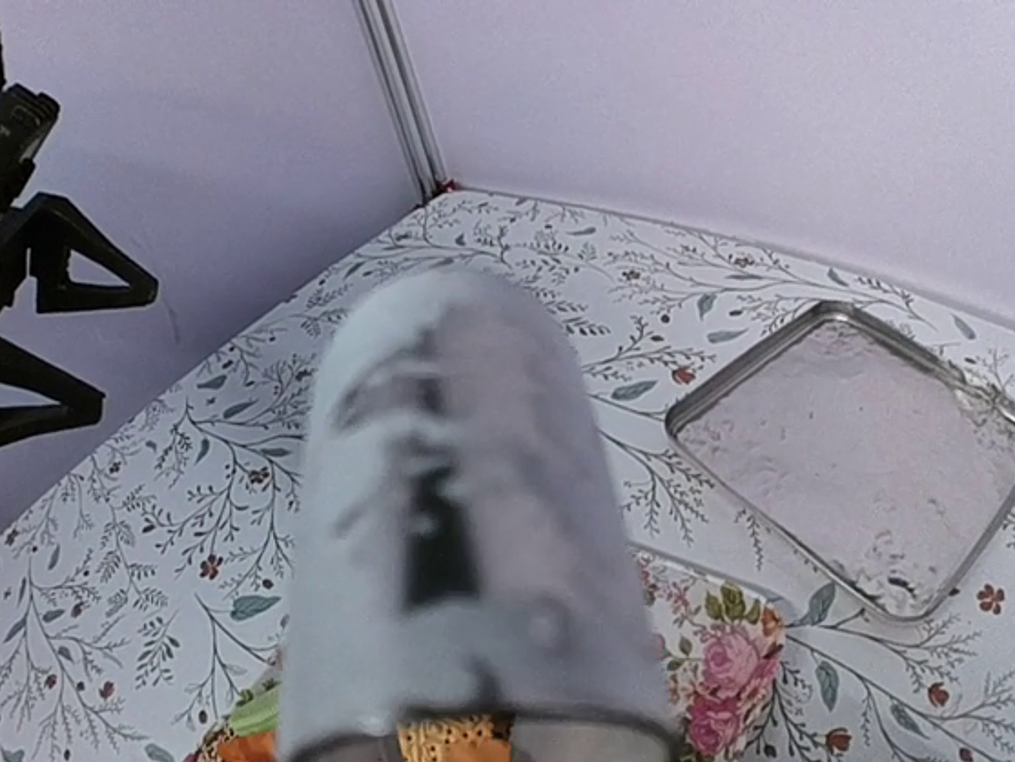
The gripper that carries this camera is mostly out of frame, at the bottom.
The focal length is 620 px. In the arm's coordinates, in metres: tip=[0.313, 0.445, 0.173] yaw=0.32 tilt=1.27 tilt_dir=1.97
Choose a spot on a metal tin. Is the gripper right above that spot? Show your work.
Metal tin: at (771, 347)
Where the gripper would land: (460, 751)
Error right in the image ~ 0.172 m
Error up in the image ~ 0.272 m
Image right, in the arm's axes = (cos(yaw), sin(yaw)) = (cos(0.32), sin(0.32)) = (0.949, 0.315)
Image up, in the arm's axes = (-sin(yaw), cos(yaw)) = (-0.315, 0.949)
Move = error right * image right + error up * image up = 0.172 * (0.949, 0.315) + 0.272 * (-0.315, 0.949) = (0.078, 0.312) m
Target = tip + move = (0.313, 0.445) + (0.078, 0.312) = (0.391, 0.757) m
Distance to move = sqrt(0.078**2 + 0.312**2) = 0.322 m
Lined up (within 0.02 m)? 0.322 >= 0.02, so no
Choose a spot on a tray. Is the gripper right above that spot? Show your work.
Tray: at (844, 432)
Where the gripper would land: (460, 751)
Error right in the image ~ 0.186 m
Error up in the image ~ 0.189 m
Image right, in the arm's axes = (cos(yaw), sin(yaw)) = (cos(0.32), sin(0.32)) = (0.949, 0.315)
Image up, in the arm's axes = (-sin(yaw), cos(yaw)) = (-0.315, 0.949)
Move = error right * image right + error up * image up = 0.186 * (0.949, 0.315) + 0.189 * (-0.315, 0.949) = (0.117, 0.238) m
Target = tip + move = (0.313, 0.445) + (0.117, 0.238) = (0.430, 0.683) m
Distance to move = sqrt(0.117**2 + 0.238**2) = 0.265 m
Lined up (within 0.02 m)? 0.265 >= 0.02, so no
